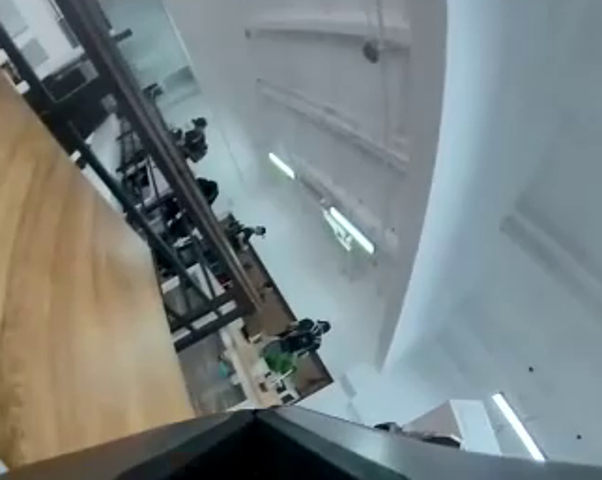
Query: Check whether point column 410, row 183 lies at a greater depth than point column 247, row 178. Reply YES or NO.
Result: NO.
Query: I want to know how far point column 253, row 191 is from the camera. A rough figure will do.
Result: 20 ft.
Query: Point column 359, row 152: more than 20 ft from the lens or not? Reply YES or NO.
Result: NO.
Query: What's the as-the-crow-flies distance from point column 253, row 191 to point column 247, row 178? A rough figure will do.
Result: 1 ft.
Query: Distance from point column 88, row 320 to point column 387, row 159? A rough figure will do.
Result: 12 ft.
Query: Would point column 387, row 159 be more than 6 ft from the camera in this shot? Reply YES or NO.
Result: YES.
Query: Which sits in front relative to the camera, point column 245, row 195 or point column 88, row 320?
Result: Point column 88, row 320.
